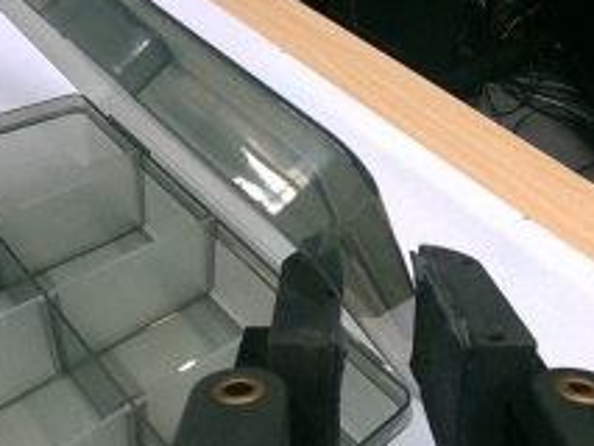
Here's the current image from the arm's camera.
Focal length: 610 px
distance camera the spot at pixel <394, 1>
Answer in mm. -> About 1531 mm
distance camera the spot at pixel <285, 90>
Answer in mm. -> About 379 mm
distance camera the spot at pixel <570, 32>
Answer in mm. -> About 1800 mm
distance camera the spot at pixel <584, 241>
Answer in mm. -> About 344 mm
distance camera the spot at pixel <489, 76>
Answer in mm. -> About 1748 mm
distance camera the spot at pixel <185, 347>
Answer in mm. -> About 228 mm
